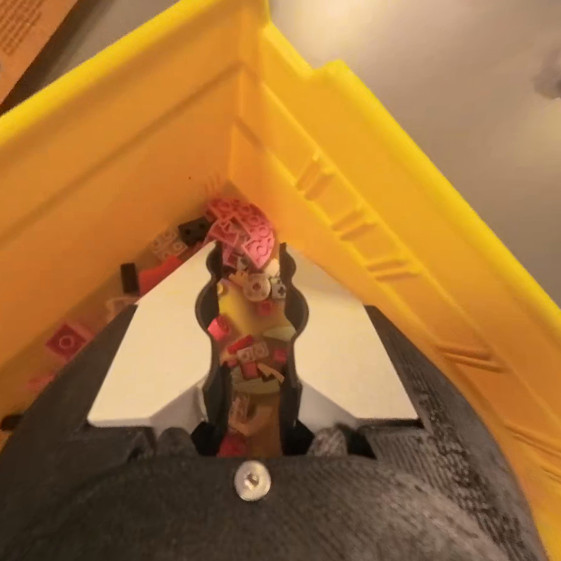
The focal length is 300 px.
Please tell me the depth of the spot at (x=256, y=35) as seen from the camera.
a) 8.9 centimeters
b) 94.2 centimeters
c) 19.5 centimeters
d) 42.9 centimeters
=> a
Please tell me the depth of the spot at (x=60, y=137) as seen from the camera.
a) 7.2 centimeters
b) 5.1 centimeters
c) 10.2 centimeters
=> a
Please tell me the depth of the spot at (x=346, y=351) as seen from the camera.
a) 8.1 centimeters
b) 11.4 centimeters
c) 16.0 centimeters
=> a
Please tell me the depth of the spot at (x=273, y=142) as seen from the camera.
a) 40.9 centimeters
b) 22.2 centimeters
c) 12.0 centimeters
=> c
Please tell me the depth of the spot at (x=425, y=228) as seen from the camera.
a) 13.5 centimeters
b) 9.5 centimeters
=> b
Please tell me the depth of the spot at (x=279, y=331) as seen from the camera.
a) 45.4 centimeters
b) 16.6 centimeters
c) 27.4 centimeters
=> b
